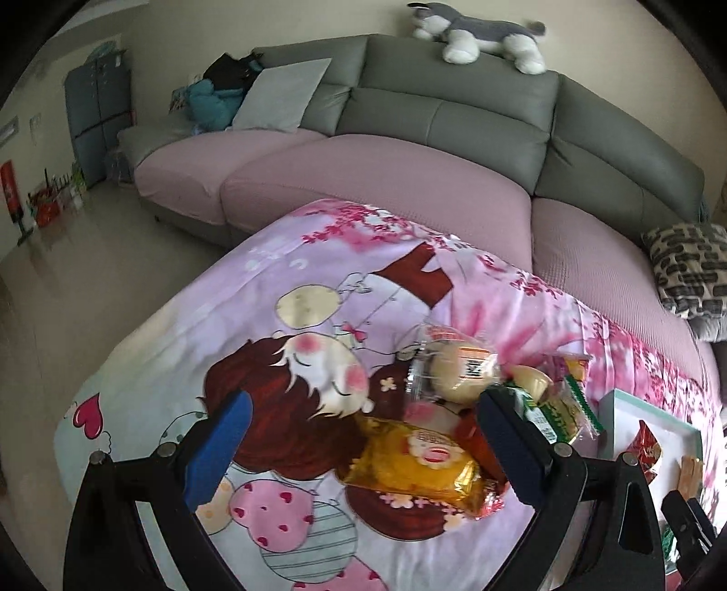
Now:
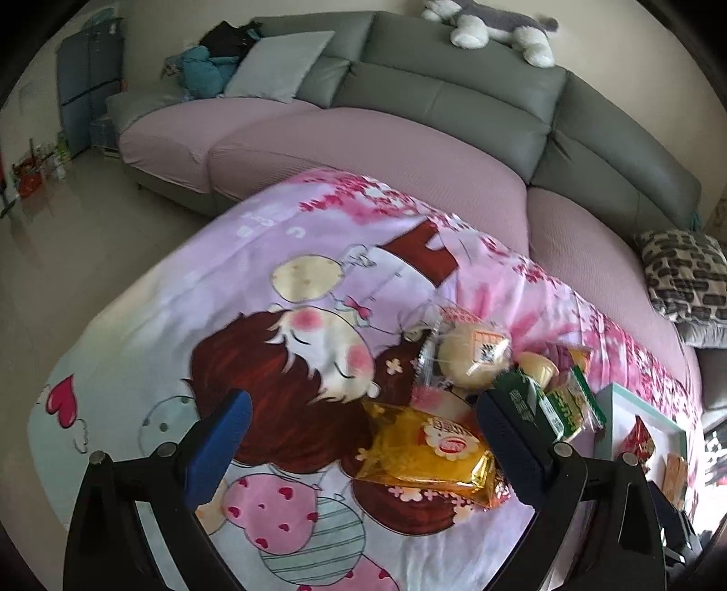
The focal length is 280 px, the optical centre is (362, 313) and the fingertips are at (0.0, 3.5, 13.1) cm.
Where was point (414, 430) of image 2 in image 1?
[400, 441]
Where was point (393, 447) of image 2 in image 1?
[381, 456]
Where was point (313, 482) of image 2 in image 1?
[310, 488]
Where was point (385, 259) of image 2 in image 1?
[381, 285]
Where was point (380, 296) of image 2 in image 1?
[375, 320]
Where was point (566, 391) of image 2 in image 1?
[559, 401]
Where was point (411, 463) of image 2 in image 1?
[397, 471]
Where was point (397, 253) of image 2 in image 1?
[392, 279]
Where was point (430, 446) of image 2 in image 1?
[414, 456]
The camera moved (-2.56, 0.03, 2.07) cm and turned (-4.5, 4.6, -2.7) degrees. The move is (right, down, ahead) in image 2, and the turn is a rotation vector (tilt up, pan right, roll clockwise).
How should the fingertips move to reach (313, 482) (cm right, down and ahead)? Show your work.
In image 1: (310, 488)
Lens distortion: too large to triangulate
Depth ≈ 16.0 cm
Right of the camera ≈ -3.3 cm
Down from the camera ≈ 11.3 cm
Offset = (right, down, depth) − fingertips = (-3.3, 11.3, 16.0) − (0.0, 3.5, 13.1) = (-3.3, 7.8, 2.9) cm
Would the fingertips close on that exact spot? no
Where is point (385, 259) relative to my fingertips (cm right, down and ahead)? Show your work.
In image 1: (381, 285)
Lens distortion: small
Without the rotation = (381, 285) rotated by (4.5, -4.6, 2.7) degrees = (360, 263)
Parallax in x = 360 − 385 = -25 px
Pixels from centre = 360 − 362 = -2 px
Depth = (focal length × move right − pixels from centre × move ahead) / parallax = (280 × (-2.56) − (-2) × 2.07) / (-25) = (-716.8 − (-4.14)) / (-25) = -712.66 / (-25) = 28.5 cm
Right of the camera = (x − centre x) × depth / focal length = (385 − 362) × 28.5 / 280 = 2.3 cm
Down from the camera = (y − centre y) × depth / focal length = (259 − 313) × 28.5 / 280 = -5.5 cm
Offset = (right, down, depth) − fingertips = (2.3, -5.5, 28.5) − (0.0, 3.5, 13.1) = (2.3, -9.0, 15.4) cm
Would the fingertips close on that exact spot? no
